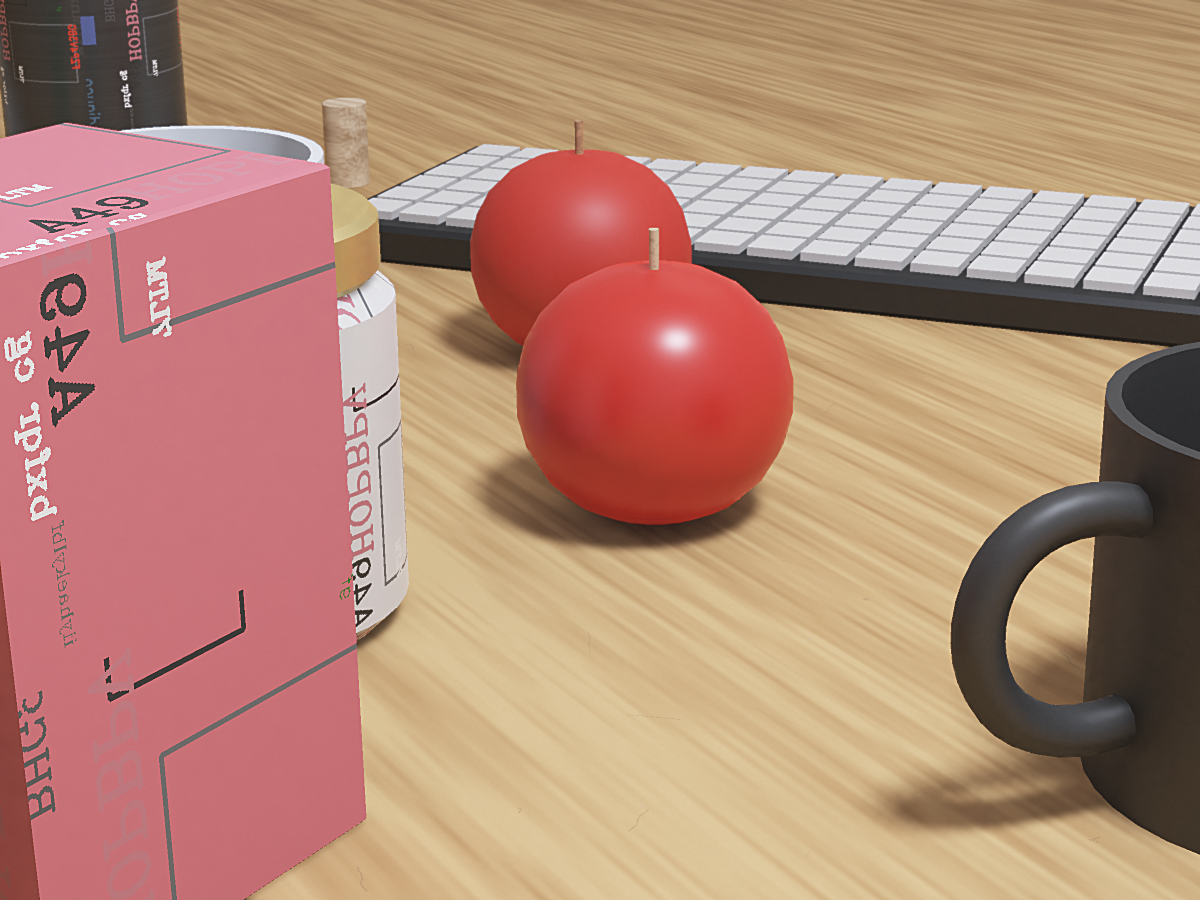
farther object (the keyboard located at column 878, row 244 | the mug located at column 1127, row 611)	keyboard
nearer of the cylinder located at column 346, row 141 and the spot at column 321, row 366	spot at column 321, row 366
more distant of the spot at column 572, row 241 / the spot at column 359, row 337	spot at column 572, row 241
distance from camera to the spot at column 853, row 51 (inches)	46
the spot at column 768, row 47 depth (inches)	47
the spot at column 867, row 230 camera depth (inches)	30
